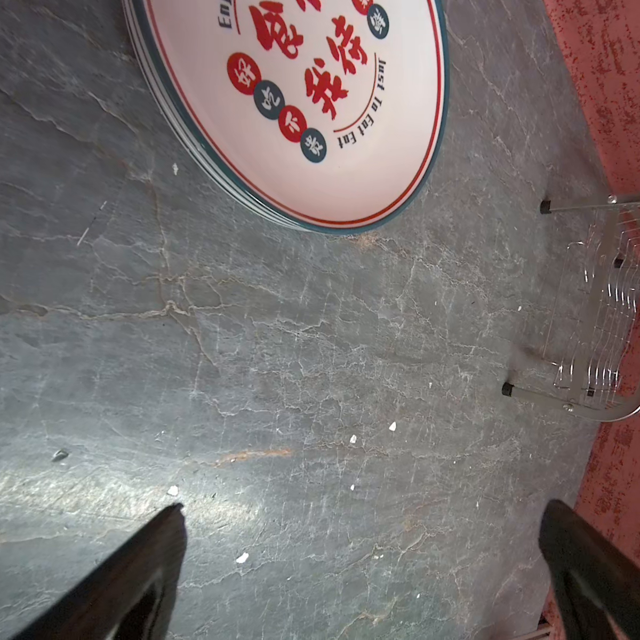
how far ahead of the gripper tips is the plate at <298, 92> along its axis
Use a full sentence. The remaining forward travel before the fingers are even with the plate at <298, 92> is 18.1 cm.
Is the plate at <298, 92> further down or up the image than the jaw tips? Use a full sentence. The plate at <298, 92> is further up in the image.
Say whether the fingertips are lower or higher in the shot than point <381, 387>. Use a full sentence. In the shot, the fingertips appear lower than point <381, 387>.
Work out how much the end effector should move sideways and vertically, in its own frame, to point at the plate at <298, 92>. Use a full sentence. It's 3.8 cm left and 10.3 cm up in the gripper's frame.
